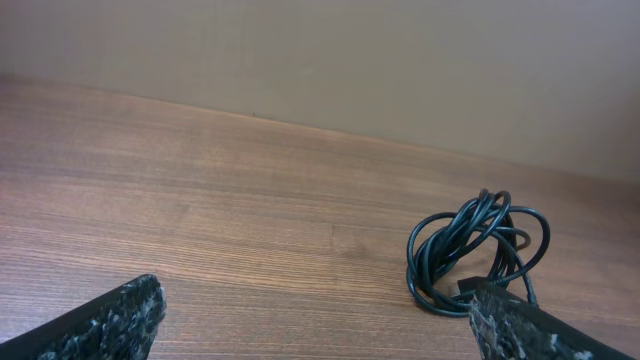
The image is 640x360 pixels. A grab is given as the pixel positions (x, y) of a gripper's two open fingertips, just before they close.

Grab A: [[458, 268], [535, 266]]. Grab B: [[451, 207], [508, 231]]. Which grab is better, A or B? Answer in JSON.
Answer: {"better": "B", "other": "misses"}

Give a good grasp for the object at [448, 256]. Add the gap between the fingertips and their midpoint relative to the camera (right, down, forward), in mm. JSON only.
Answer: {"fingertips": [[447, 204], [478, 256]], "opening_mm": 72, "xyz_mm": [129, 43, 296]}

